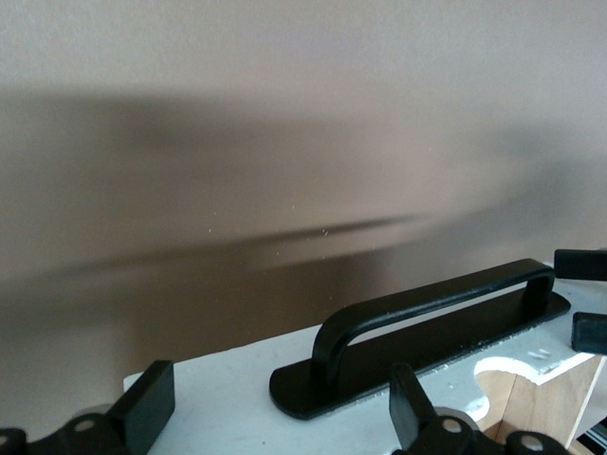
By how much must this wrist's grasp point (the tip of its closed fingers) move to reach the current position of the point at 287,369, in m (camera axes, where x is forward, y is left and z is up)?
(0.007, -0.002, -0.002)

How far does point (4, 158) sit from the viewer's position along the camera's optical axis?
0.199m

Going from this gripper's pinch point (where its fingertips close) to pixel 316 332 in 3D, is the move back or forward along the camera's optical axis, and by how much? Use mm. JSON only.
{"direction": "forward", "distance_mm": 36}

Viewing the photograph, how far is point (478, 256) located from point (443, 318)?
0.280 m

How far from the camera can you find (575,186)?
517 mm

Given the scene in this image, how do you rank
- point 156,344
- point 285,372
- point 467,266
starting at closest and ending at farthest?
point 285,372 → point 156,344 → point 467,266

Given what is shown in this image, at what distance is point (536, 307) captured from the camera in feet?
0.754

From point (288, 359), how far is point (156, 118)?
0.541 feet

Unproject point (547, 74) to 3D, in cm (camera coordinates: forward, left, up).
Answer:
(39.5, -26.2, 17.1)

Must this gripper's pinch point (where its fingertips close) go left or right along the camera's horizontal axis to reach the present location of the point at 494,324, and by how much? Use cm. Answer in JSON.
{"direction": "right", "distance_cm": 12.0}

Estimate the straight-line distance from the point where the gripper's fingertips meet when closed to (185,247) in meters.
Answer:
0.140

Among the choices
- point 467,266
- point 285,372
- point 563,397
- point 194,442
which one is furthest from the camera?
point 467,266

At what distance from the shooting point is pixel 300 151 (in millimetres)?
285

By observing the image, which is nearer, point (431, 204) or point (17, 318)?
point (17, 318)

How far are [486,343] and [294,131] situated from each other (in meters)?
0.190

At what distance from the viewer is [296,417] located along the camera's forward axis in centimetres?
15.2

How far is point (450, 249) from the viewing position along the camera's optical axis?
42.5 cm

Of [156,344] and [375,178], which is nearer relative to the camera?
[156,344]

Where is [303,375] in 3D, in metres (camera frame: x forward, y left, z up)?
(0.168, 0.002, -0.066)

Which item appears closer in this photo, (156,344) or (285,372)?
(285,372)

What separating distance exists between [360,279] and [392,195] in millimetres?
89

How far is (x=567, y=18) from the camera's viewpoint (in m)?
0.379

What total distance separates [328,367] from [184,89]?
0.185m

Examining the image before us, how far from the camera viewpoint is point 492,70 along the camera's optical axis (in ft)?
1.161

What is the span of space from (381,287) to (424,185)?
0.378ft

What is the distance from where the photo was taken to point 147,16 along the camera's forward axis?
0.206 meters

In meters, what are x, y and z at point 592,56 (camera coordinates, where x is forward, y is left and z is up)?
(0.421, -0.330, 0.202)
